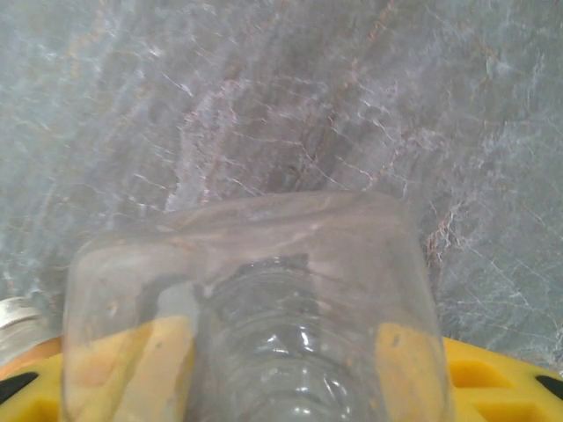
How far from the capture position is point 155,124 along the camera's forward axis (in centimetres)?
21.9

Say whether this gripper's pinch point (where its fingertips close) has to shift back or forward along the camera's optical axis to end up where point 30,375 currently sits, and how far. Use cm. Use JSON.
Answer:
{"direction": "back", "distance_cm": 3.0}

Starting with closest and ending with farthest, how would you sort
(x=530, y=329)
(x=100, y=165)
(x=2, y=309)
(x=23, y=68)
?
1. (x=530, y=329)
2. (x=2, y=309)
3. (x=100, y=165)
4. (x=23, y=68)

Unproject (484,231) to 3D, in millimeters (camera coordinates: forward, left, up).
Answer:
(149, -87, -10)

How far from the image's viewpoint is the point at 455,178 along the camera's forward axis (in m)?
0.156

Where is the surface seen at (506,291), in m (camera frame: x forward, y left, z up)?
(0.143, -0.093, -0.035)

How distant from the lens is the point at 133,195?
217 millimetres

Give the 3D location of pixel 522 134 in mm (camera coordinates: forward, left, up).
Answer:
(149, -104, 32)

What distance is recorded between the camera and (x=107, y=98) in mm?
237

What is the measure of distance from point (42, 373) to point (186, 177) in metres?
0.151

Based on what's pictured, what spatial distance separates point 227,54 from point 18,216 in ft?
0.638

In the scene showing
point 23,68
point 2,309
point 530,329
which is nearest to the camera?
point 530,329

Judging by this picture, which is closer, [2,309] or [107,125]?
[2,309]

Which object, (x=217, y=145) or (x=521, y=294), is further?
(x=217, y=145)

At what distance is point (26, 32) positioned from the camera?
27.8cm

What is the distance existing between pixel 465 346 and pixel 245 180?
0.461ft

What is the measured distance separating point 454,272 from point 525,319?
0.104 feet

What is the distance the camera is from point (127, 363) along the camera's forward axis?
0.071 meters

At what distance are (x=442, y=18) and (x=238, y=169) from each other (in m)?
0.129

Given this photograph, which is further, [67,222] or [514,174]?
[67,222]

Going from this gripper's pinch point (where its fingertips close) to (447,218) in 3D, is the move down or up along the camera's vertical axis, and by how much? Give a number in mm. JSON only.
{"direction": "up", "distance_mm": 30}

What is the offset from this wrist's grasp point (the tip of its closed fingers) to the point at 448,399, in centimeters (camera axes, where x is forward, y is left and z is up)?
(-3.7, -2.7, 0.3)

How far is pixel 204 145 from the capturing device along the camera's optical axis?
20.4cm

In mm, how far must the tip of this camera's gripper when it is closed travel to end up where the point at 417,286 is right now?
81

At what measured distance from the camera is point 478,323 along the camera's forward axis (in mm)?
145

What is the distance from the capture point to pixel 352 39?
0.182m

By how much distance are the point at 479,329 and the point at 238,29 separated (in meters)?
0.204
